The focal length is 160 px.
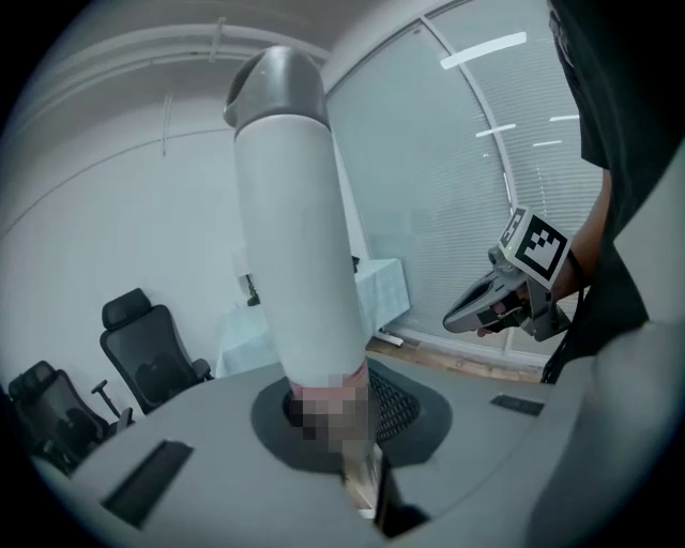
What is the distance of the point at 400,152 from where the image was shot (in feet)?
2.97

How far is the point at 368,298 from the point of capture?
3.250 ft

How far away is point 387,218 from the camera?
118.5cm

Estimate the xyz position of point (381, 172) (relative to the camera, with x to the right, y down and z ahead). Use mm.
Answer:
(284, -743, 1071)

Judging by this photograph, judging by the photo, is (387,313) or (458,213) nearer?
(458,213)

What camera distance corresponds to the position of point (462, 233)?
0.83m

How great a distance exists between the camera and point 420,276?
1149 millimetres

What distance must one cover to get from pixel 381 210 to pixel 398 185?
0.23 metres

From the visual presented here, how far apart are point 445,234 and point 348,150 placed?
3.443 feet

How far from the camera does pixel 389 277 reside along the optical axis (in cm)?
111.9

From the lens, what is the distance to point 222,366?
47.0 centimetres

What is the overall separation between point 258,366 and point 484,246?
129.4cm

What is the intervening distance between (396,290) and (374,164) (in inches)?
38.50

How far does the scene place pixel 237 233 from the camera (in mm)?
1001

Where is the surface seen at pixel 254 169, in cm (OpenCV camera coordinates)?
(-2.7, -3.1, 4.0)

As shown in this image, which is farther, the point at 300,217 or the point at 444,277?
the point at 444,277

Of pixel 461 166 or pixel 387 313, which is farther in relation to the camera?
pixel 387 313

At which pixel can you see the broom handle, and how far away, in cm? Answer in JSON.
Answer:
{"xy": [295, 247], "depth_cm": 4.4}
